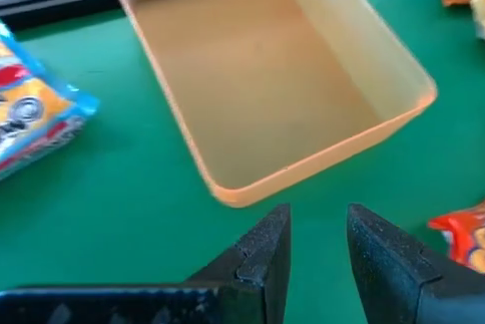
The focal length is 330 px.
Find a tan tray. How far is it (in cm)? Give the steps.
Position in the image: (295, 81)
Opposite edges: (168, 97), (368, 4)
Size in pixels = sqrt((368 - 168)^2 + (97 - 4)^2) = 221 px
Real size ≈ 18.9 cm
Distance = focal length * real size / size in pixels = 330 * 18.9 / 221 = 28.2 cm
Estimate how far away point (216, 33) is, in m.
0.32
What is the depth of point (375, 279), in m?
0.08
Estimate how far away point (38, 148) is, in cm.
23.6
